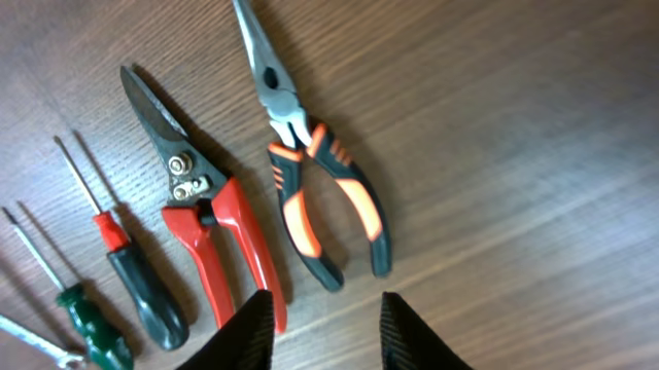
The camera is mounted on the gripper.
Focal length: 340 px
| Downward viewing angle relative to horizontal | 72 deg |
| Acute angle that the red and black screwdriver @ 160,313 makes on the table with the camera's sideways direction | 65 deg |
